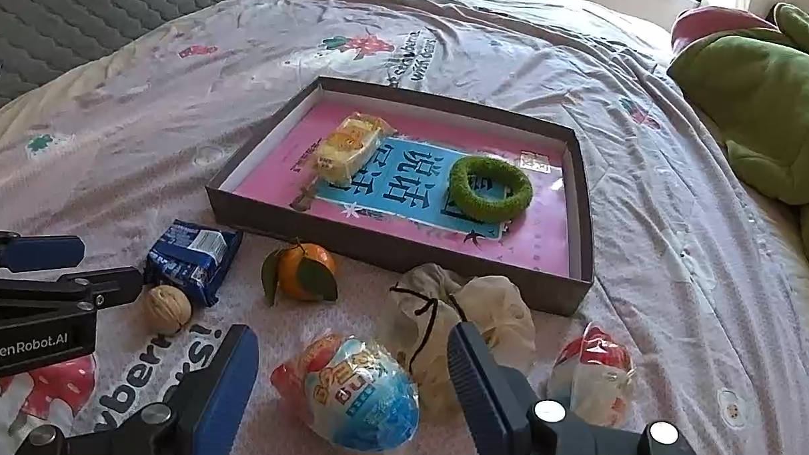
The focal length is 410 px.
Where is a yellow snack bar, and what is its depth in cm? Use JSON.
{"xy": [353, 147], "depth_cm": 35.5}
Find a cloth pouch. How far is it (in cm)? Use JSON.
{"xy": [499, 313], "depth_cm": 20.1}
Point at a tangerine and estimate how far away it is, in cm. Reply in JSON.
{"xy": [303, 271], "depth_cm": 25.3}
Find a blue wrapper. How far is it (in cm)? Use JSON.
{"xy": [193, 257], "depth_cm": 26.5}
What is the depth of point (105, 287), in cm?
16.2
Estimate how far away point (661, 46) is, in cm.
88.3
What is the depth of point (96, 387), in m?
0.20
